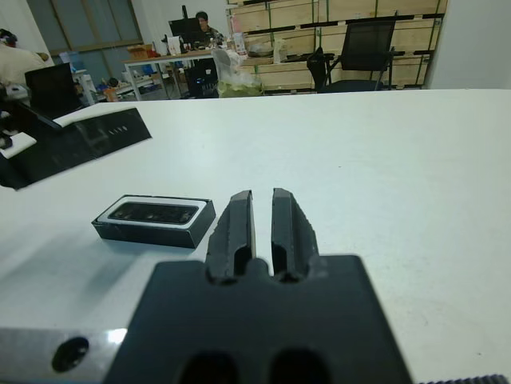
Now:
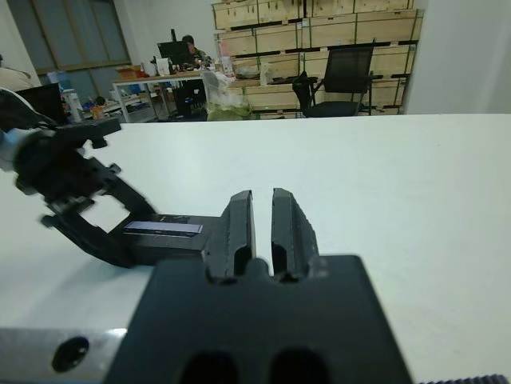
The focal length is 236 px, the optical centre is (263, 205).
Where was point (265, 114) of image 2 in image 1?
[278, 94]
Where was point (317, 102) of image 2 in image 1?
[333, 81]
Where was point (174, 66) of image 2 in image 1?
[185, 45]
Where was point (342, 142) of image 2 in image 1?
[356, 121]
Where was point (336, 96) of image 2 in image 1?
[354, 74]
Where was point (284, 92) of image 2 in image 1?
[298, 70]
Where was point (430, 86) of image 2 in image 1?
[456, 63]
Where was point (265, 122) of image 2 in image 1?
[277, 100]
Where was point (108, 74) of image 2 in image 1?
[121, 54]
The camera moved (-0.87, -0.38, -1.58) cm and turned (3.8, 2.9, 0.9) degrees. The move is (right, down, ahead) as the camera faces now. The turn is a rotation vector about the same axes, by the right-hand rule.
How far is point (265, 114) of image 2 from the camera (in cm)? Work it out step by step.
Match in image 1: (278, 94)
Lens distortion: small
Without the rotation = (278, 94) rotated by (-3.8, -2.9, -0.9) degrees = (264, 113)
Parallax in x = 264 - 265 = -1 px, too small to triangulate
Depth ≈ 268.4 cm
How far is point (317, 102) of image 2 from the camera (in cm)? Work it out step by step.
Match in image 1: (333, 81)
Lens distortion: small
Without the rotation = (333, 81) rotated by (-3.8, -2.9, -0.9) degrees = (316, 101)
Parallax in x = 316 - 317 = -1 px, too small to triangulate
Depth ≈ 244.1 cm
